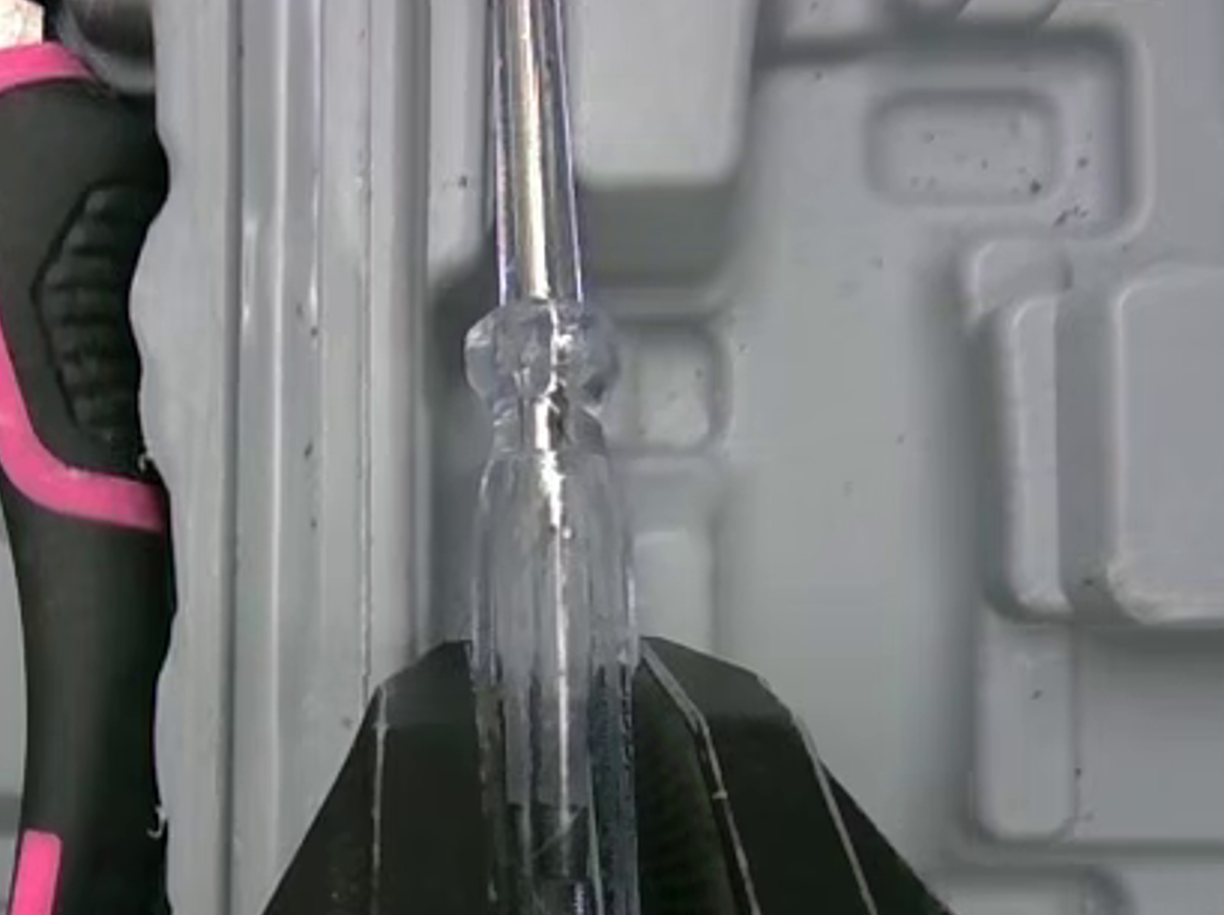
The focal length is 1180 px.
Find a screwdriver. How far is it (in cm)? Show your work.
Position in the image: (534, 476)
Opposite edges: (477, 564), (629, 555)
Size in the image = sqrt((629 - 477)**2 + (564 - 555)**2) = 152 px
Actual size ~ 1.3 cm
Distance = focal length * actual size / size in the image = 1180 * 1.3 / 152 = 10.1 cm
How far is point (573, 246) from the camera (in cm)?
10.4
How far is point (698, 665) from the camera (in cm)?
9.5
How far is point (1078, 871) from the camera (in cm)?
11.3
